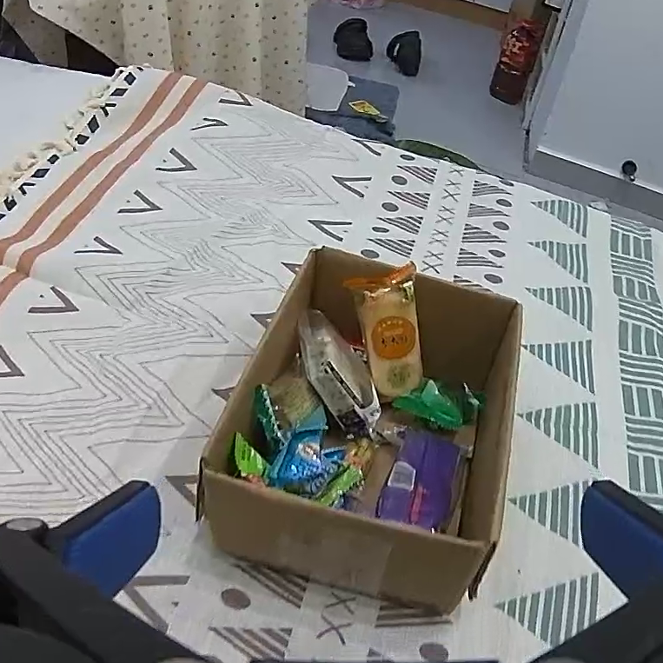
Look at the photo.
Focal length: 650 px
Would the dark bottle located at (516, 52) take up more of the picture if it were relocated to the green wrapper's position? yes
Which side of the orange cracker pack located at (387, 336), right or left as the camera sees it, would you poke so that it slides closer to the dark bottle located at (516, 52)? left
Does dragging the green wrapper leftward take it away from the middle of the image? no
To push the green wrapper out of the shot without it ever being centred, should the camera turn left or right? left
